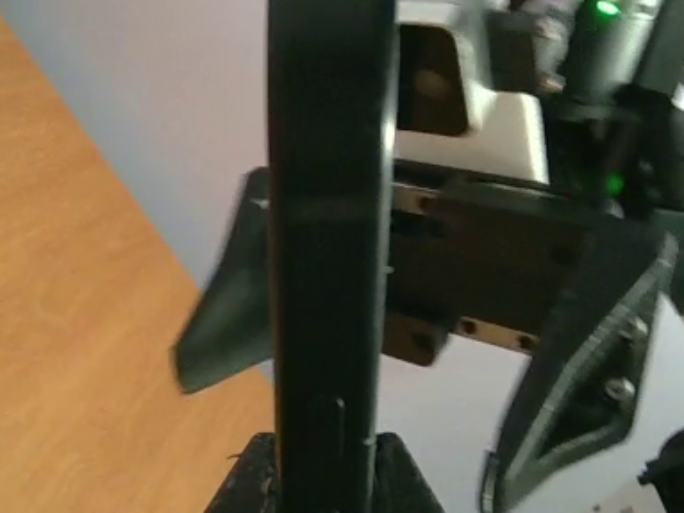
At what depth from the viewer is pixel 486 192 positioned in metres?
0.217

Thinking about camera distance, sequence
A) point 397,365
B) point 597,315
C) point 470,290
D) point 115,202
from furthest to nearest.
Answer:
point 397,365 > point 115,202 > point 470,290 > point 597,315

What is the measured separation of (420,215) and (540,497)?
2.411 ft

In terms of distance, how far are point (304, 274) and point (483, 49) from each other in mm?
151

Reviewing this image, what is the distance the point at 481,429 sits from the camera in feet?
2.783

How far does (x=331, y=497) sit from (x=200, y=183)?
0.718 metres

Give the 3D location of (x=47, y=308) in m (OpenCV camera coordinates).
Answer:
(-0.237, 0.041, 0.554)

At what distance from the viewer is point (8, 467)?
1.502 ft

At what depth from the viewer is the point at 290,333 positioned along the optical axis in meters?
0.061

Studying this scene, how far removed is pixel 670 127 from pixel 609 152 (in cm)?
2.5

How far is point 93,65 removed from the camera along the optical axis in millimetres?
725

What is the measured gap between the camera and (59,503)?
480mm

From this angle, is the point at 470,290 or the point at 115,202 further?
the point at 115,202

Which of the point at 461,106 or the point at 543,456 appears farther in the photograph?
the point at 461,106

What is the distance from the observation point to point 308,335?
0.061 meters

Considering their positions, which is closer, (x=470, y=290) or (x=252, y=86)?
(x=470, y=290)

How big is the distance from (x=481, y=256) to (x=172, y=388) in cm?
48.2

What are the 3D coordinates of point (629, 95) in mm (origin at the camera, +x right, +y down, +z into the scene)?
(111, -62, 271)

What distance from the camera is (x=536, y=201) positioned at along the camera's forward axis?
0.213 meters

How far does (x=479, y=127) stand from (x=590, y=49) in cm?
7.1

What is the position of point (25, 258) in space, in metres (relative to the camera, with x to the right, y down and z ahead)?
(-0.257, 0.001, 0.560)

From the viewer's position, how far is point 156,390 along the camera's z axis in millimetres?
622

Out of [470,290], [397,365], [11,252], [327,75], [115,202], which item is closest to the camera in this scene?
[327,75]
